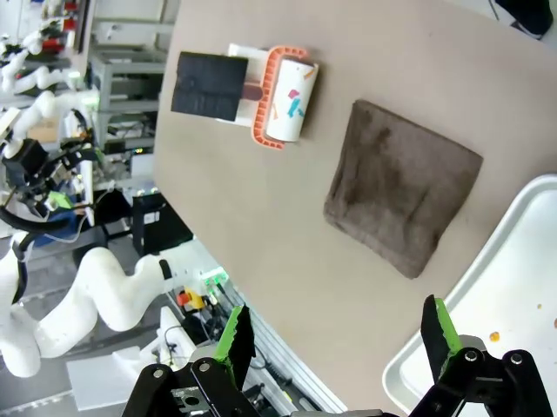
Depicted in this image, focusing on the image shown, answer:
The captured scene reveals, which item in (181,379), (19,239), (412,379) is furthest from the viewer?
(19,239)

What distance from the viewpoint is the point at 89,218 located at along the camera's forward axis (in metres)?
2.133

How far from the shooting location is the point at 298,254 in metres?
0.487

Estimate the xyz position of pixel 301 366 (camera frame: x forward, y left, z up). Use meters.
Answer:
(0.778, -0.072, -0.392)

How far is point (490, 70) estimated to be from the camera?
23.6 cm

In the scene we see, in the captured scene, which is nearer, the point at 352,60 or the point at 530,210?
the point at 530,210

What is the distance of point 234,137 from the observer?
1.799 ft

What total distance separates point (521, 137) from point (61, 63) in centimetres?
295.2

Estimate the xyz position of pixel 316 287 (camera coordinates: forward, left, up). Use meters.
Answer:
(0.474, -0.064, -0.105)

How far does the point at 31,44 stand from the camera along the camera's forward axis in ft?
5.582

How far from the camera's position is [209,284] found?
899 millimetres

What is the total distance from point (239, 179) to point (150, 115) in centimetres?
199.2

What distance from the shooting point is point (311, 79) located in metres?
0.366

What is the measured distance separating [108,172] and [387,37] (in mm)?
2301

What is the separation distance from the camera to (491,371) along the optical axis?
0.254ft

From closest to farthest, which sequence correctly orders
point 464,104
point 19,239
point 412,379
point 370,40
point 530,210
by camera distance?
point 530,210 → point 464,104 → point 370,40 → point 412,379 → point 19,239

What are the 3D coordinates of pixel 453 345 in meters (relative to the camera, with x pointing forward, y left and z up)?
(0.091, -0.062, -0.044)

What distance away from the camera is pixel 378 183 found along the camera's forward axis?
354 mm

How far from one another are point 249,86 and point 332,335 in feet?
1.249

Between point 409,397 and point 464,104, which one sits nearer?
point 464,104

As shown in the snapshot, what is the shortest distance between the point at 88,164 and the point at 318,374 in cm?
209.2

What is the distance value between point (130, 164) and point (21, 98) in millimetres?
1166
